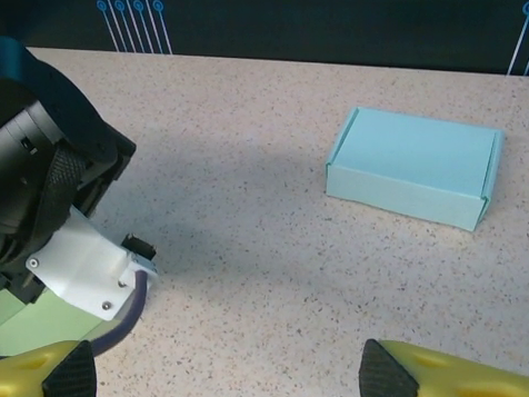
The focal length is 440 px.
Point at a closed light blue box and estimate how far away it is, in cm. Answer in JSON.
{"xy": [416, 168], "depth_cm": 42.7}
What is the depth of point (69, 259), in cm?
27.2
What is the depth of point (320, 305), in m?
0.399
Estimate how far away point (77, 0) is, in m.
0.737
